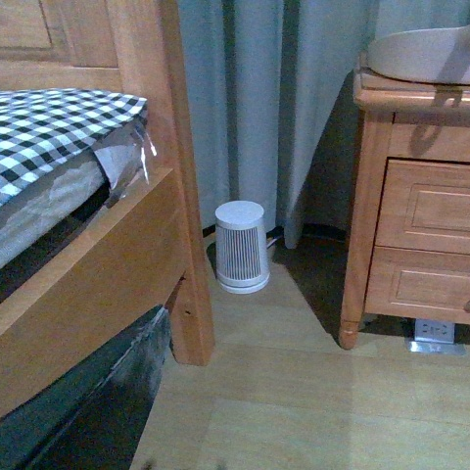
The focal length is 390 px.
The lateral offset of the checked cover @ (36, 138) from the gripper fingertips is 21.6 centimeters left.
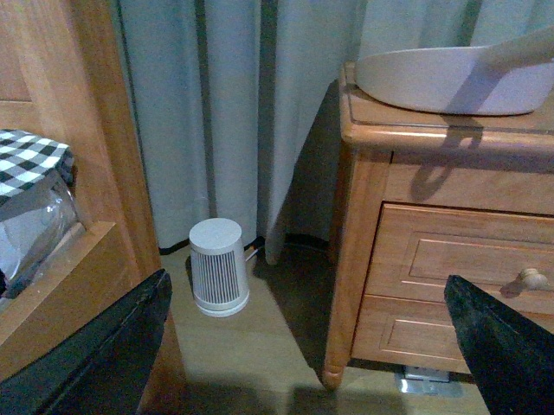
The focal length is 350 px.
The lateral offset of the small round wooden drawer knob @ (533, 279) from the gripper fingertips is 29.4 centimeters right.
